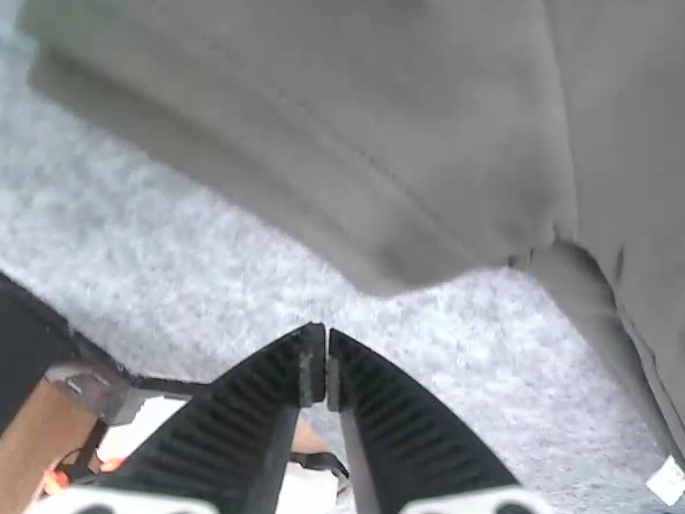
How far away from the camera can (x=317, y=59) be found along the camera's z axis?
0.396ft

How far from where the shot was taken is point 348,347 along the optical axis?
124 mm

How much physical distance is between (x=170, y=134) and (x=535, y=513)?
4.76 inches

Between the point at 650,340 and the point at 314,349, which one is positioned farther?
the point at 650,340

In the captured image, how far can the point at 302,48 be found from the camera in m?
0.119

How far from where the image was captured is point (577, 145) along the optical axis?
0.126m

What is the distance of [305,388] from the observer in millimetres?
119

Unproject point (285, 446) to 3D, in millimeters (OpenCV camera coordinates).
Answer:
(-12, 38, 106)

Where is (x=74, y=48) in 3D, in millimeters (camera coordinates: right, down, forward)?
(-64, -50, 127)

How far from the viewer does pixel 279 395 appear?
4.19 inches

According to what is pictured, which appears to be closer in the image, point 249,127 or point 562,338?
point 249,127

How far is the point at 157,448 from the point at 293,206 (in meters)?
0.080

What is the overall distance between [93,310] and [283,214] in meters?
0.091

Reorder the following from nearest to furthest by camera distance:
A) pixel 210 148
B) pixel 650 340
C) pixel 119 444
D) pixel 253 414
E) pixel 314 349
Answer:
pixel 253 414, pixel 314 349, pixel 210 148, pixel 650 340, pixel 119 444

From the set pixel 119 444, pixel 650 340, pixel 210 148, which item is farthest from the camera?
pixel 119 444

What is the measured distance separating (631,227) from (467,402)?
0.318 ft

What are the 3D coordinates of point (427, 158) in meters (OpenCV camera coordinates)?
(0.022, -0.026, 0.134)

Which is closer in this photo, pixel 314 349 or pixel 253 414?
pixel 253 414

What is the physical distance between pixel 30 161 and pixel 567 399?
19.6 cm

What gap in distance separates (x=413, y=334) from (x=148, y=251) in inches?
3.67

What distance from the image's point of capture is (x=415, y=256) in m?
0.157

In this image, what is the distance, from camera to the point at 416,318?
176mm

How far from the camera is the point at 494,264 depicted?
0.155 metres
